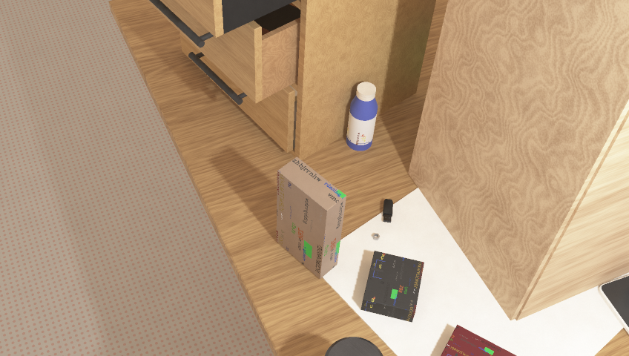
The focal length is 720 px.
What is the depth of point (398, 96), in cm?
127.2
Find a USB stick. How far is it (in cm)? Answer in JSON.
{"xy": [387, 210], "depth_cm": 111.9}
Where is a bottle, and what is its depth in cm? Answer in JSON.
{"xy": [362, 117], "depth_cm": 114.9}
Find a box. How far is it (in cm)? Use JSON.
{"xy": [392, 286], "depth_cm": 100.8}
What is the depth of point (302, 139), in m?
1.151
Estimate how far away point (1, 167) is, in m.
2.274
